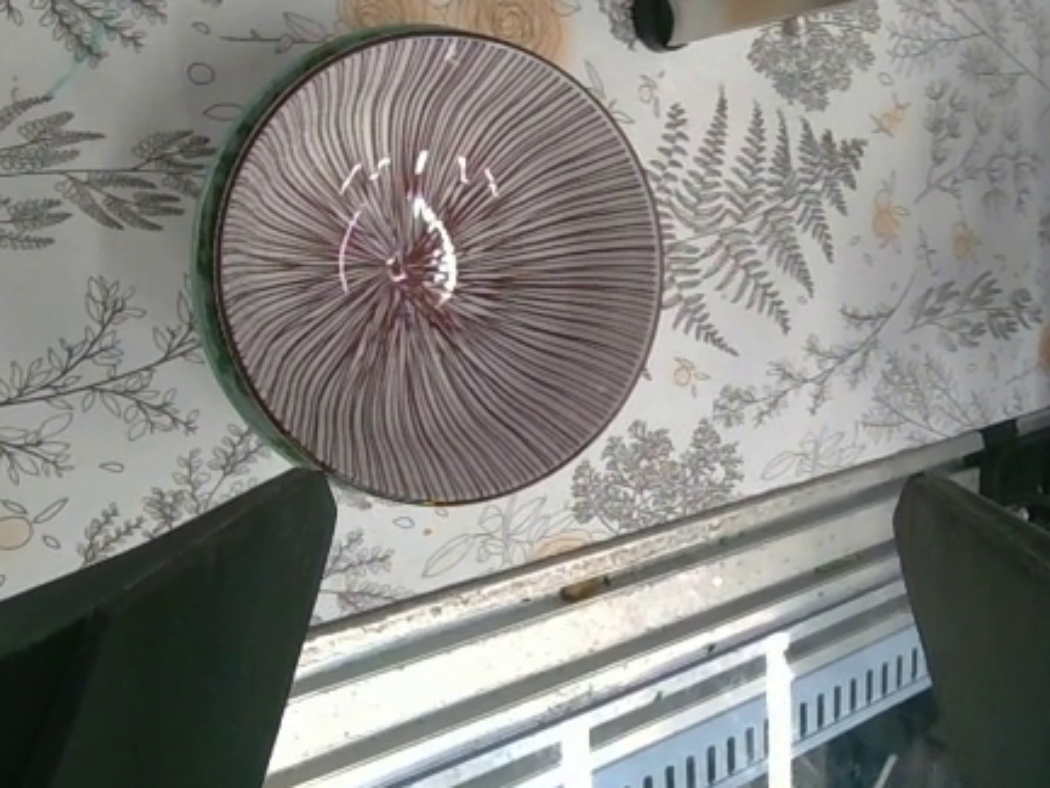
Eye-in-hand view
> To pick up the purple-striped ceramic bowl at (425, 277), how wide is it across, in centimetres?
Around 11.5 centimetres across.
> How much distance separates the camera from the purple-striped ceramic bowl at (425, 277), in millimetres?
Looks like 269 millimetres.
